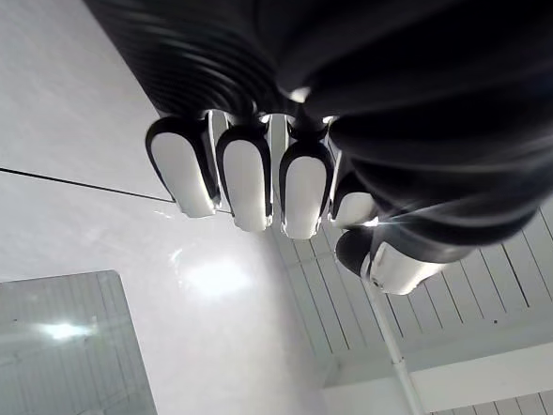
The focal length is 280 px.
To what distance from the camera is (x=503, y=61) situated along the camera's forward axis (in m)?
0.044

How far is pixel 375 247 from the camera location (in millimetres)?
92

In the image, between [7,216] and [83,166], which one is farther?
[83,166]

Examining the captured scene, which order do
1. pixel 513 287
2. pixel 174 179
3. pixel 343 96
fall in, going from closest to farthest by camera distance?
pixel 343 96
pixel 174 179
pixel 513 287

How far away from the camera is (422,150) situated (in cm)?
5.5

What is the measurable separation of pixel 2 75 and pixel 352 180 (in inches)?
35.45

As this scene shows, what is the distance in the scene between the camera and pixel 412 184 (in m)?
0.062

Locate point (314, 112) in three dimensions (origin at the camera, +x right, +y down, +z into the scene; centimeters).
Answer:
(0.9, -2.1, 6.3)

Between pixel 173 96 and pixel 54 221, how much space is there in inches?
29.22

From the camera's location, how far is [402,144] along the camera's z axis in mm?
56

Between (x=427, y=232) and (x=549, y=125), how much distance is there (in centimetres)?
3.1

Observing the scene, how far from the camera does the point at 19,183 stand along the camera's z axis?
61.0 centimetres

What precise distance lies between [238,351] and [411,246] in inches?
43.05

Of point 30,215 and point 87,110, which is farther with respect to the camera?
point 87,110

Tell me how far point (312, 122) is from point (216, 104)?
1.09 inches

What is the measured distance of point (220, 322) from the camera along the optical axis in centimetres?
99.9

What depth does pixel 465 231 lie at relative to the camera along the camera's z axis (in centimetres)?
6.2

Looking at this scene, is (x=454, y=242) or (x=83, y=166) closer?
(x=454, y=242)

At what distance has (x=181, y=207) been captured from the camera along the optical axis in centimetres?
11.5

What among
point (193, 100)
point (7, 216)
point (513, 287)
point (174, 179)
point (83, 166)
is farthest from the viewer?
point (513, 287)

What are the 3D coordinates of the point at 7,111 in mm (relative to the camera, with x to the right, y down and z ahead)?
(-583, -207, 643)

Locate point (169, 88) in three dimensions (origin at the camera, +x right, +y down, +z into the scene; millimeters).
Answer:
(-27, -29, 74)

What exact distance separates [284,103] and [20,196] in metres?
0.745
